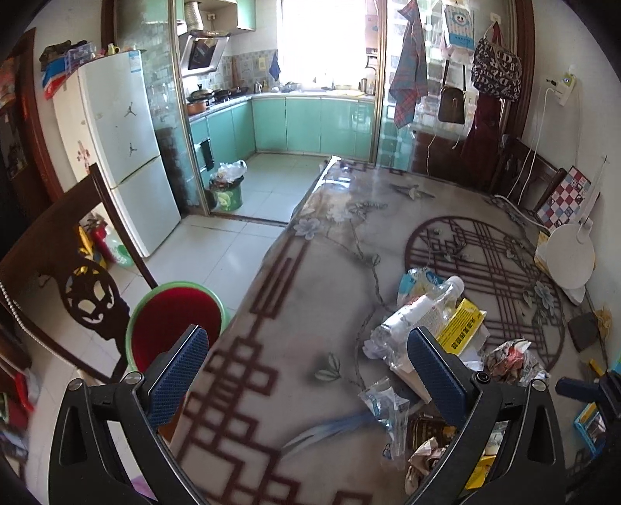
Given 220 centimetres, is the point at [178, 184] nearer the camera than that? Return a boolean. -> true
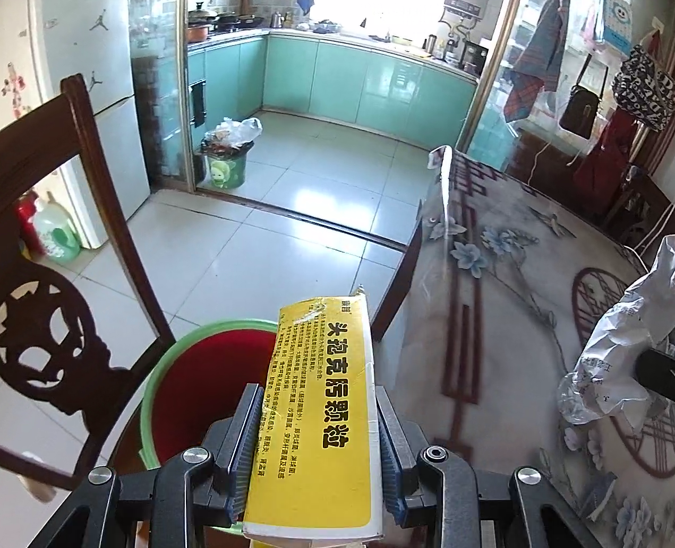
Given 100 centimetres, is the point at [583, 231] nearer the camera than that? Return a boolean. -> true
